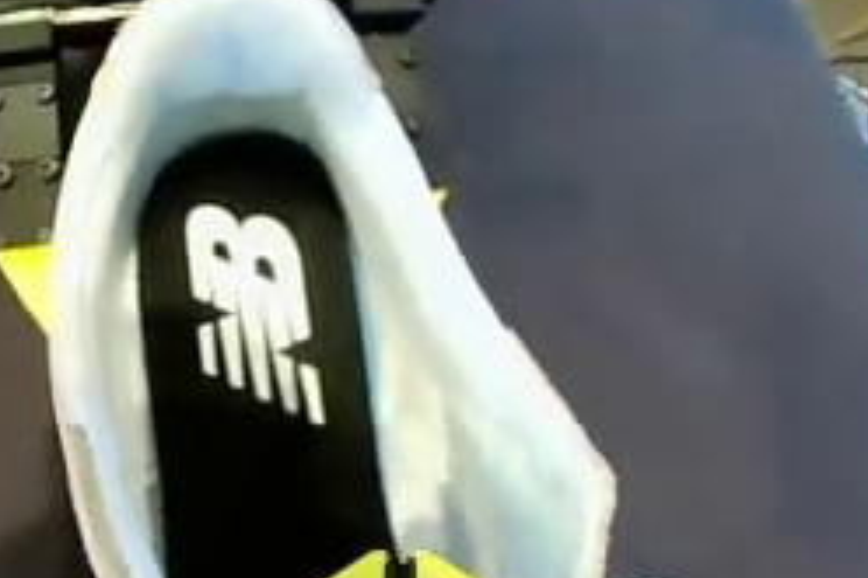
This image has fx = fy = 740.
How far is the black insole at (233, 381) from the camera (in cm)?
18.8
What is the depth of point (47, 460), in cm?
19.5
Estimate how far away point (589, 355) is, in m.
0.254
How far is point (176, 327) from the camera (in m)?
0.180
